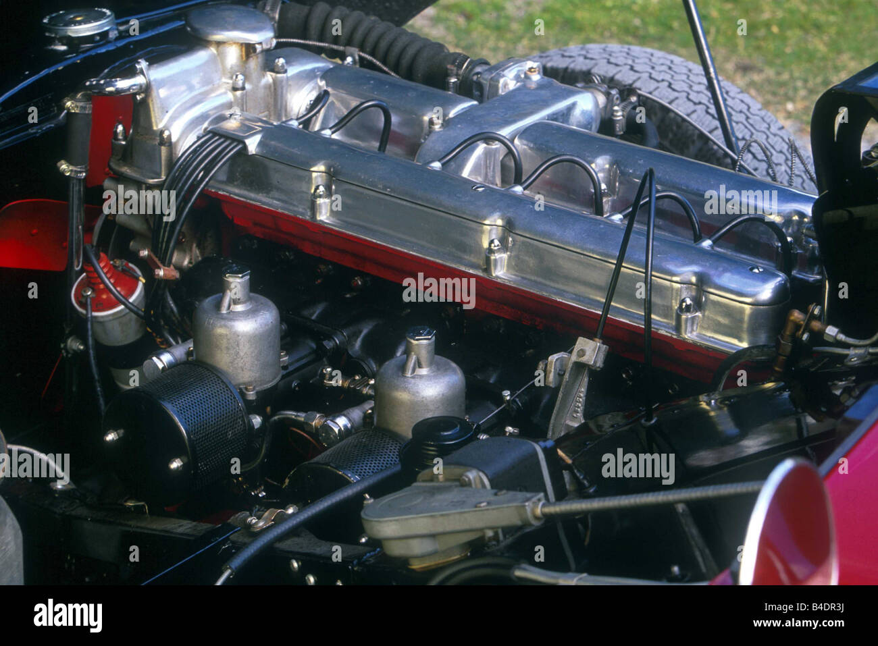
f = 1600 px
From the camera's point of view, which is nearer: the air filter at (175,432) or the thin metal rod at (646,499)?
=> thin metal rod
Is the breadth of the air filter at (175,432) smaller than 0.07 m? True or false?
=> false
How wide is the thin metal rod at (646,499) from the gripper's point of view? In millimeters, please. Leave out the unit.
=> 10
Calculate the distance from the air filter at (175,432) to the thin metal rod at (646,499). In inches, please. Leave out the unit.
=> 24.1
